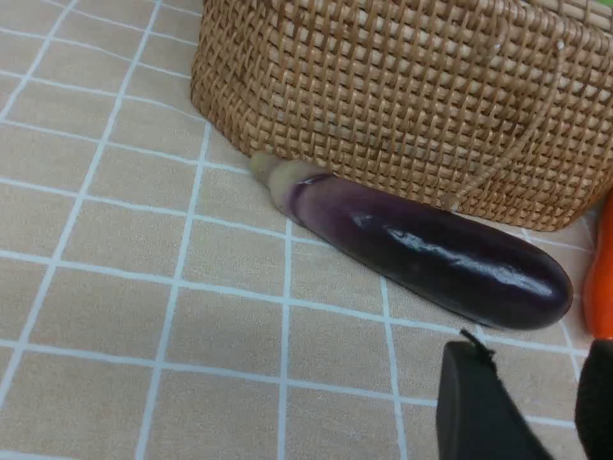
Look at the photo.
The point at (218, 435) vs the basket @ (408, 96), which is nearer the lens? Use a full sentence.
Between the basket @ (408, 96) and the point at (218, 435), the nearer to the camera turns out to be the point at (218, 435).
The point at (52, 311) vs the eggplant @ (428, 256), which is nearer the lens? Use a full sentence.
Between the eggplant @ (428, 256) and the point at (52, 311), the nearer to the camera turns out to be the point at (52, 311).
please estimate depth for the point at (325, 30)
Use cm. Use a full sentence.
The range from the camera to the point at (325, 30) is 25.7 cm.
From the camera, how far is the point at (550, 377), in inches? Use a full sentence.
The point at (550, 377) has a depth from the camera of 10.5 in.
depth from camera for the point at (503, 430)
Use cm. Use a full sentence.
The z-distance from the camera to the point at (503, 430) is 8.0 cm.
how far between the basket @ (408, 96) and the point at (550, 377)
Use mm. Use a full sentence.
The point at (550, 377) lies at a distance from the basket @ (408, 96) of about 147 mm.
